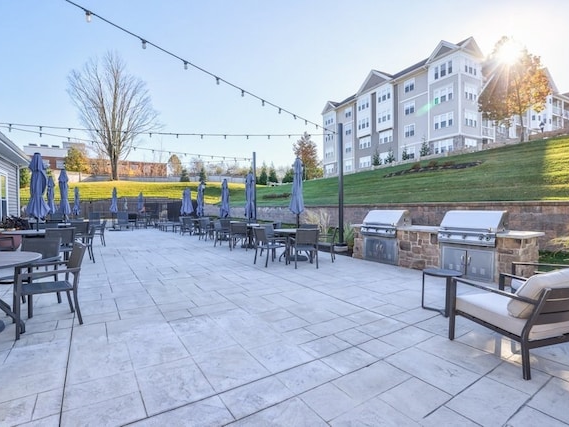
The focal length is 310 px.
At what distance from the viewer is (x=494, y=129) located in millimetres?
25546

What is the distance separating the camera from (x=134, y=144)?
31292 mm

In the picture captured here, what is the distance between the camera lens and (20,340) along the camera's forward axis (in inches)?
109

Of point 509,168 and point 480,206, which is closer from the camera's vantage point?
point 480,206

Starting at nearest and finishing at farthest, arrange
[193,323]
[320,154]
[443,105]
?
[193,323]
[443,105]
[320,154]

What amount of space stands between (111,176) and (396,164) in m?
27.8

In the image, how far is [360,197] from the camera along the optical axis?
15.1 metres

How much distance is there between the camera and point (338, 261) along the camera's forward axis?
6885 mm

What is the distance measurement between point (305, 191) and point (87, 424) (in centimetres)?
2126

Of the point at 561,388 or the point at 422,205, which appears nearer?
the point at 561,388

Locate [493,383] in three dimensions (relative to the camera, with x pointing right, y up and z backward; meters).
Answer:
(1.43, -1.17, -2.18)

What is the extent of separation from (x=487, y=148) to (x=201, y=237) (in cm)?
1591

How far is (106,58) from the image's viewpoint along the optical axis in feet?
93.3

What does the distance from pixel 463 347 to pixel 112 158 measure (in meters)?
34.1

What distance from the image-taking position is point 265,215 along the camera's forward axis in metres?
17.0

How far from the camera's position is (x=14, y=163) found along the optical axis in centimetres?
1148

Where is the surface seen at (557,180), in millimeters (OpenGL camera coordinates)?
(7847, 948, -9195)

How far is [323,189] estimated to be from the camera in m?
21.3

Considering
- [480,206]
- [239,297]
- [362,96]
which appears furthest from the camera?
[362,96]

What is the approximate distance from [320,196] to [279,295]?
15153mm

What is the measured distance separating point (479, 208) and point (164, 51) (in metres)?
7.96

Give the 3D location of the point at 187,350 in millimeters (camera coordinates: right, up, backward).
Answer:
(-832, -1173, -2621)

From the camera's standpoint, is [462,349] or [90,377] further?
[462,349]
